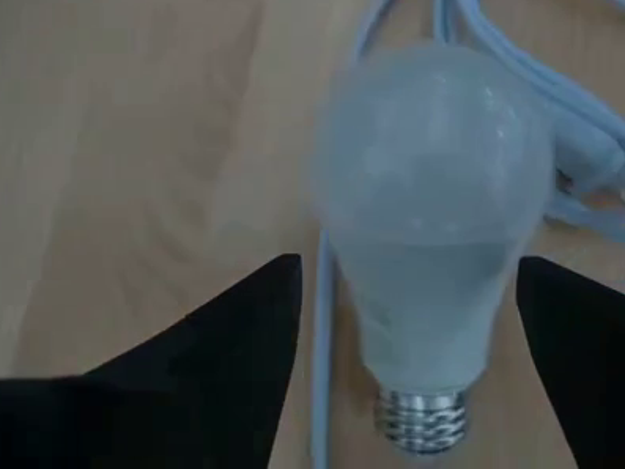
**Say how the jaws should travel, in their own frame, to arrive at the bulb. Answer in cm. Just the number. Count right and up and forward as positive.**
+0.6, +2.2, +1.0

